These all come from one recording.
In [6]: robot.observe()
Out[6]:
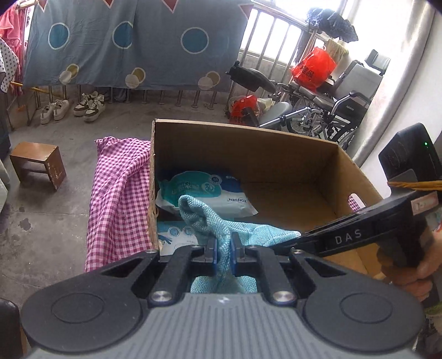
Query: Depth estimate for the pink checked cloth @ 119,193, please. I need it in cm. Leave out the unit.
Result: 26.5
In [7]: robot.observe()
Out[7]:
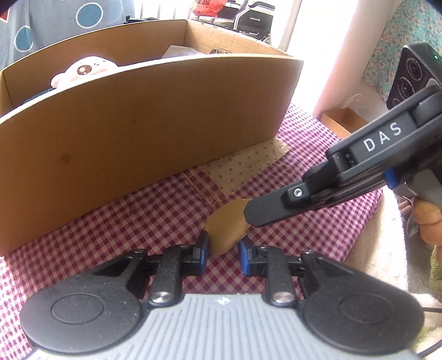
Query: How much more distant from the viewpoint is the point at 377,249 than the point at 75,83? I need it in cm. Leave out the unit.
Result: 14.6
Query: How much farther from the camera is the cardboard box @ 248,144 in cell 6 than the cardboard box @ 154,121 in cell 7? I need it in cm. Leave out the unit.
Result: 18.9
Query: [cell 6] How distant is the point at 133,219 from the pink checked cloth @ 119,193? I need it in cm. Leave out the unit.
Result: 4.3
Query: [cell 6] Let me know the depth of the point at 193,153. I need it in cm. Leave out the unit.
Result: 31.5
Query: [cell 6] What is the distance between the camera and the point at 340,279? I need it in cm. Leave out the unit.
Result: 6.1
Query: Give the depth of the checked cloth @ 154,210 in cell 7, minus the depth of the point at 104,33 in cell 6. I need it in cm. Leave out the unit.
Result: -79.6
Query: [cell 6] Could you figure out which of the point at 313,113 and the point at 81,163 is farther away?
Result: point at 313,113
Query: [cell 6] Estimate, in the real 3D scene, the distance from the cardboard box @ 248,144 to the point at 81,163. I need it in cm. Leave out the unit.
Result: 101.5
